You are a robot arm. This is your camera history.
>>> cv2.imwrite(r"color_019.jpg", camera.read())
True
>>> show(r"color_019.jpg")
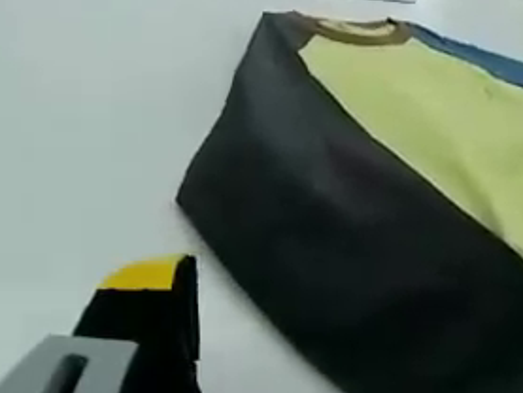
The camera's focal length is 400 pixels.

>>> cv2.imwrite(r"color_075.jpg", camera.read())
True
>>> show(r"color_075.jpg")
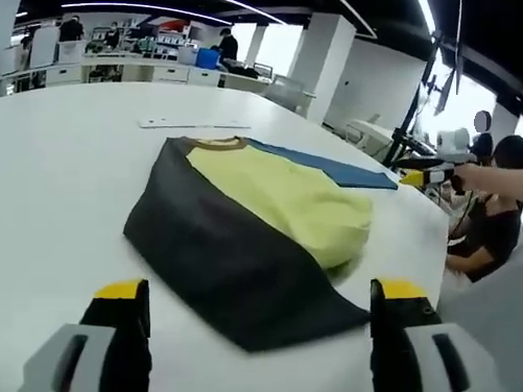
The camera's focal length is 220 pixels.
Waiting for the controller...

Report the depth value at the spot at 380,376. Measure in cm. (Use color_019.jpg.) I'd say 15.6 cm.
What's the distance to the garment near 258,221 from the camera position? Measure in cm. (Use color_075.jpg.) 22.9 cm.
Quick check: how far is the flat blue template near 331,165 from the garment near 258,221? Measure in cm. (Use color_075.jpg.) I get 33.7 cm.
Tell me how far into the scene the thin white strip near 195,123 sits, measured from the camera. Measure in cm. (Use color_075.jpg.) 48.5 cm from the camera.
